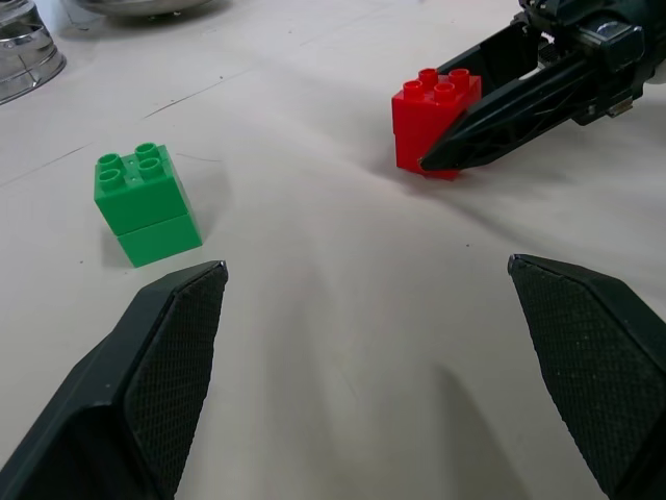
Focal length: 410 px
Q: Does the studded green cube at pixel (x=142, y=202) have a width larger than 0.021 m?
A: yep
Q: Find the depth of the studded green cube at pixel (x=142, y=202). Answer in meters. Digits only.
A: 0.163
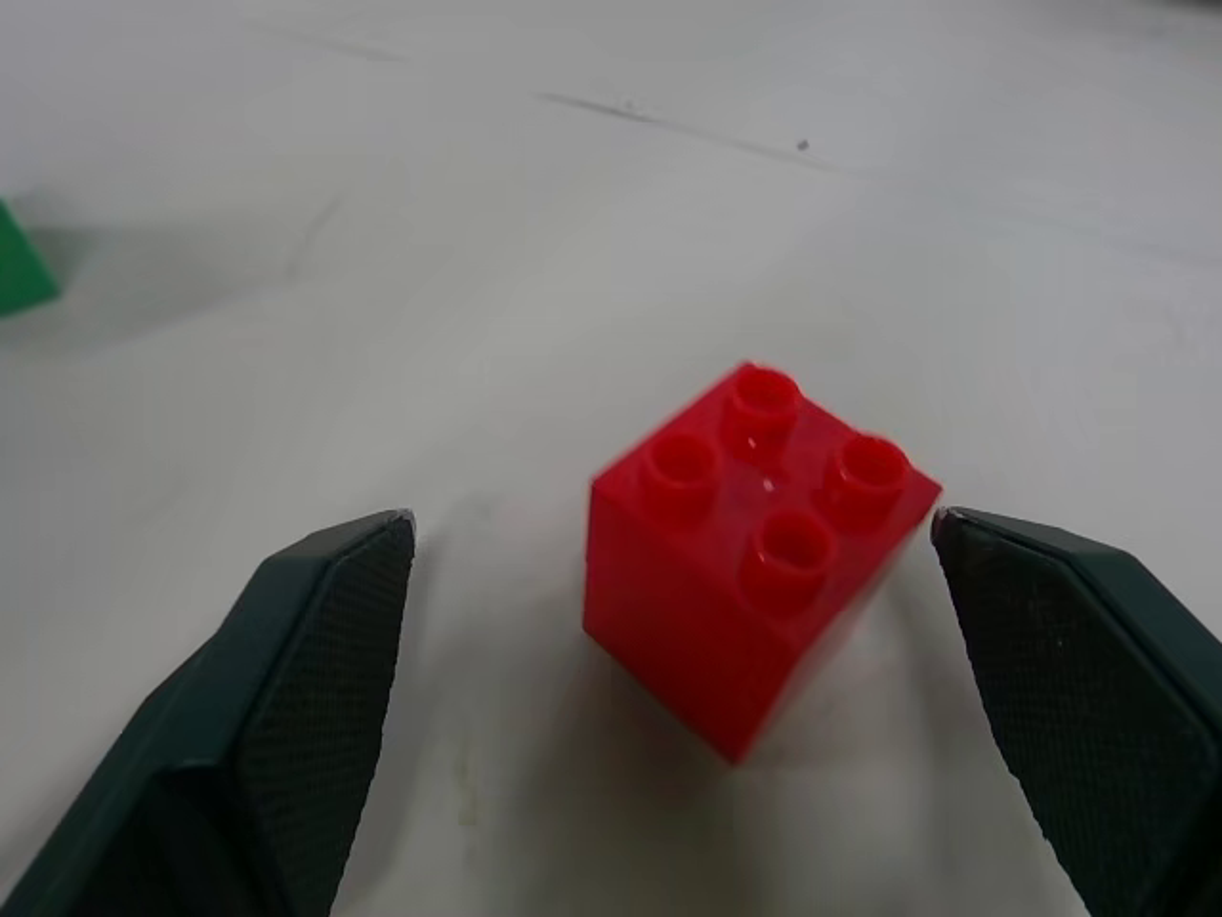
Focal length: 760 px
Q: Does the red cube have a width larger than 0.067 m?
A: nope
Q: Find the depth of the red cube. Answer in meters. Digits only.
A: 0.084
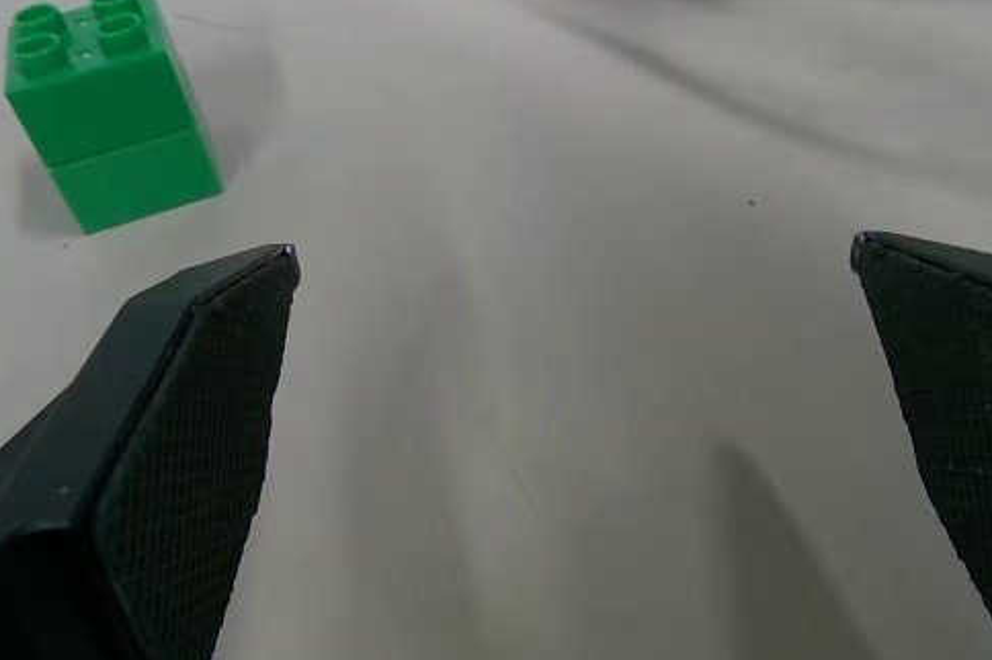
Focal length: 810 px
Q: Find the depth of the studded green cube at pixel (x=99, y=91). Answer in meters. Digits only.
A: 0.159
